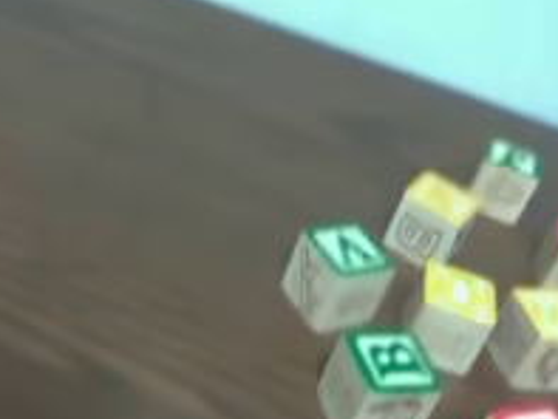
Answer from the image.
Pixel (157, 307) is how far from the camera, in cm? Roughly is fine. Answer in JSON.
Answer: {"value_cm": 36}
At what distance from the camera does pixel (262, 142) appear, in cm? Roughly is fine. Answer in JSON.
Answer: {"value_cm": 48}
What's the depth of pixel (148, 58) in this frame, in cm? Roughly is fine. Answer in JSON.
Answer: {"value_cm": 52}
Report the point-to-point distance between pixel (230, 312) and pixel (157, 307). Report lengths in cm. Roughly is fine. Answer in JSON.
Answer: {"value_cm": 3}
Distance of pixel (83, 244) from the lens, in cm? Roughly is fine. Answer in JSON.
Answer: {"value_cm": 37}
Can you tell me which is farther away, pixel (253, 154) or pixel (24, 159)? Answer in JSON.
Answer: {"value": "pixel (253, 154)"}
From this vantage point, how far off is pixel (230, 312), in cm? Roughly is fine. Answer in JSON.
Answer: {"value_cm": 37}
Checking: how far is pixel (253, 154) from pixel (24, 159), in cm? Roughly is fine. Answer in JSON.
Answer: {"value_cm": 12}
